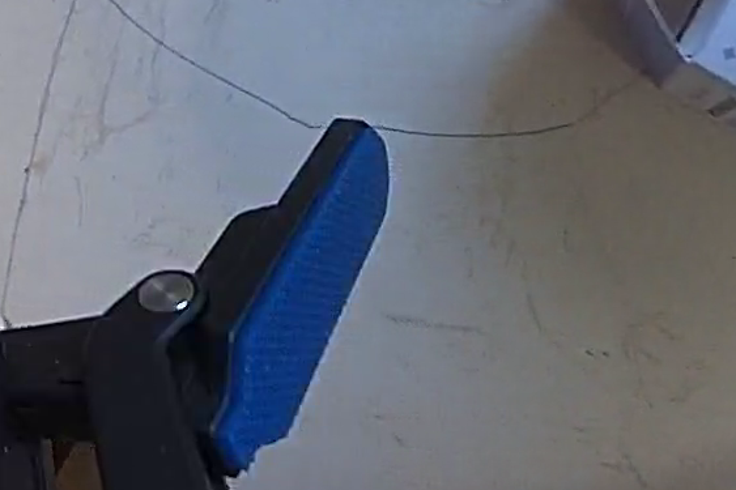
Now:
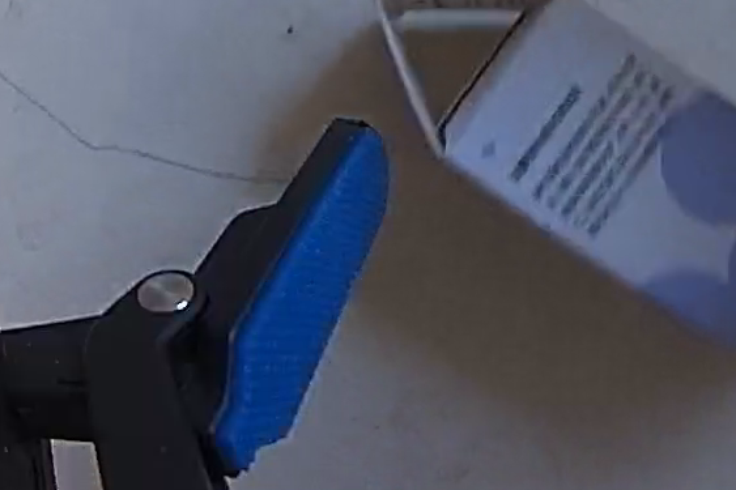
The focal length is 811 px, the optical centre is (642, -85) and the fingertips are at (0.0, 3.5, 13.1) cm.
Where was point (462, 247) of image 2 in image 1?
[685, 164]
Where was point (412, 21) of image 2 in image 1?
out of view
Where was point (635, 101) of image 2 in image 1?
out of view
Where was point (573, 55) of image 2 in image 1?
out of view
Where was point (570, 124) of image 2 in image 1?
out of view
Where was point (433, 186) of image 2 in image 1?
[654, 110]
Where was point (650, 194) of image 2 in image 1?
out of view
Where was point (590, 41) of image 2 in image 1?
out of view
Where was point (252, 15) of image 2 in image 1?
out of view
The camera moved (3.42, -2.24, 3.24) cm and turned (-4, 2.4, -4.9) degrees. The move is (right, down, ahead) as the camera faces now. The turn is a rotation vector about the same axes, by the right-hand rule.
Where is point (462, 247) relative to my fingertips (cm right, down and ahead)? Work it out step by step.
Same point in image 1: (685, 164)
Lens distortion: too large to triangulate
Estimated depth ~ 16.0 cm
Right of the camera ~ -3.9 cm
Down from the camera ~ 7.1 cm
From the fingertips = (right, down, depth) - fingertips = (-3.9, 7.1, 16.0) - (0.0, 3.5, 13.1) = (-3.9, 3.6, 2.9) cm
Between the fingers? no
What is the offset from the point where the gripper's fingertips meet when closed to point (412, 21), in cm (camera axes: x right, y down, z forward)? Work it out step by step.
Same point in image 1: out of view, so can't triangulate
Estimated depth ~ 16.3 cm
Right of the camera ~ -4.8 cm
Down from the camera ~ 2.2 cm
From the fingertips = (right, down, depth) - fingertips = (-4.8, 2.2, 16.3) - (0.0, 3.5, 13.1) = (-4.8, -1.3, 3.2) cm
Between the fingers? no
